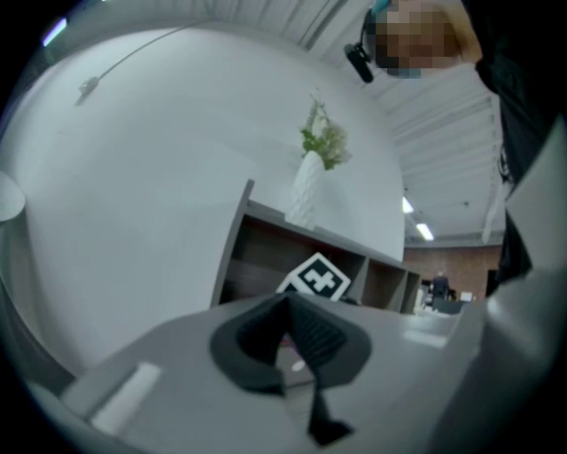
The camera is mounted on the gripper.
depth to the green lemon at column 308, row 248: Not in the image
point column 183, row 174 z distance from camera: 26.6 centimetres
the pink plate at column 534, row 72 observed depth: No pink plate visible
shelf pixel: column 267, row 258
